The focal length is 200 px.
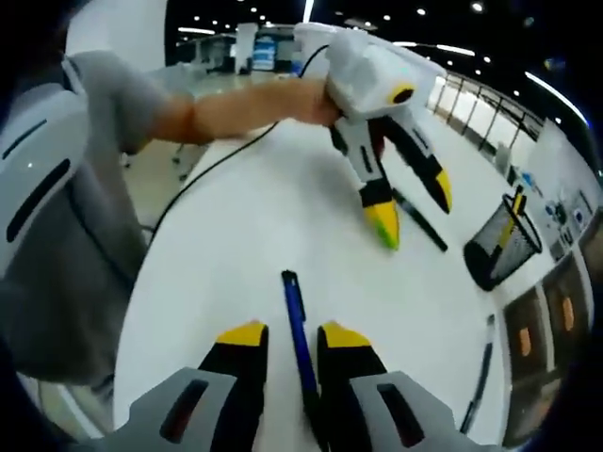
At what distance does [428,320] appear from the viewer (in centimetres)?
13.8

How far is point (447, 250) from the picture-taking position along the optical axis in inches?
7.61

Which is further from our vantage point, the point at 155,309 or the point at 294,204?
the point at 294,204

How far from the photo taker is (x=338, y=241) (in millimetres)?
185

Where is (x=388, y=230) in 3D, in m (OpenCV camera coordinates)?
(0.084, -0.003, 0.167)

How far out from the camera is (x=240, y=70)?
4.165 metres

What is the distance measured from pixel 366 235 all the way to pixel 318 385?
0.145 meters

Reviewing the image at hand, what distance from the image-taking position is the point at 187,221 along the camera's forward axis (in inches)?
7.10

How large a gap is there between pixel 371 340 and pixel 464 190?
1.307 feet

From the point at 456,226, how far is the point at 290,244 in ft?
0.818

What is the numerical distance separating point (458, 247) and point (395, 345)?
0.172 meters

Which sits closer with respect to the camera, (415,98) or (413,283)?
(413,283)

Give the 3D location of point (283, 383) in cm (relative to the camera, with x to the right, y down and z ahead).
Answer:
(-0.8, 9.9, 10.5)

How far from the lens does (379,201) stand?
16.4 cm

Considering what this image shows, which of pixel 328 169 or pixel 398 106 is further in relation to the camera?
pixel 328 169

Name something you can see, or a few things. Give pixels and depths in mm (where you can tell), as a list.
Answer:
- cable (220,162)
- black pen (421,222): 210 mm
- grey shirt (68,273)
- blue pen (300,334): 124 mm

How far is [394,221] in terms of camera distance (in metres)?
0.165

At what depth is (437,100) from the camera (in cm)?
338.1
